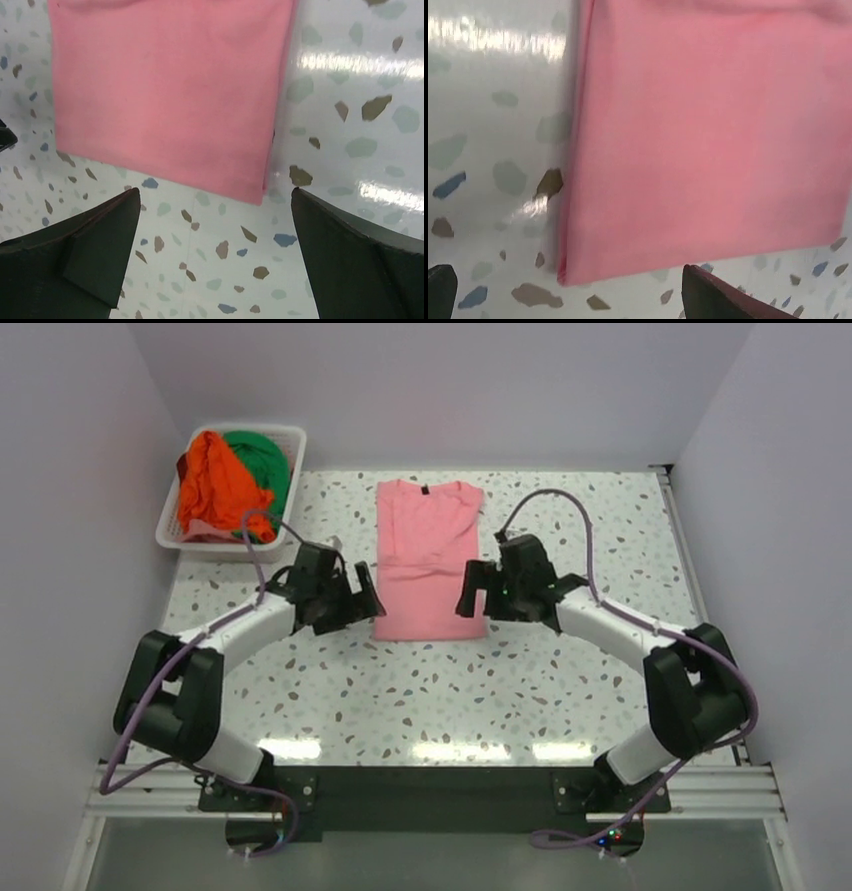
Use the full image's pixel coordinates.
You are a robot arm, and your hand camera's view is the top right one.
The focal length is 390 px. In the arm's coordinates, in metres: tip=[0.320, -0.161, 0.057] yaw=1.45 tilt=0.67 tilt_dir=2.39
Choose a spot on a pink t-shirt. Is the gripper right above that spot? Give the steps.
Pink t-shirt: at (722, 114)
Going straight down, the gripper lands at: (527, 227)
Gap right in the picture ≈ 0.119 m
Gap up in the picture ≈ 0.051 m
Picture right, in the arm's axes = (cos(yaw), sin(yaw)) = (cos(1.45), sin(1.45)) = (0.121, 0.993)
Picture up, in the arm's axes = (-sin(yaw), cos(yaw)) = (-0.993, 0.121)
Move = gap right × picture right + gap up × picture up = 0.119 × (0.121, 0.993) + 0.051 × (-0.993, 0.121) = (-0.036, 0.124) m
Goal = tip + move = (0.320, -0.161) + (-0.036, 0.124) = (0.284, -0.037) m
Distance to move = √((-0.036)² + 0.124²) = 0.129 m
Lined up (within 0.02 m)? 0.129 ≥ 0.02, so no
